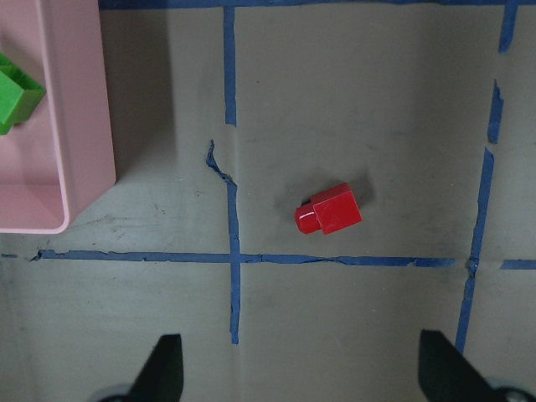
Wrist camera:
- If you index the photo as a matrix with rows counted from the top, does the red block at (332,211) sit in an earlier row than the green block at (21,94)?
(a) yes (b) no
- b
- In a horizontally flipped copy of this photo, which side would the green block at (21,94) be on compared with the red block at (332,211), left or right?
(a) right (b) left
- a
- If the red block at (332,211) and the green block at (21,94) swapped places, which way would the red block at (332,211) have to move across the image, left or right?
(a) left (b) right
- a
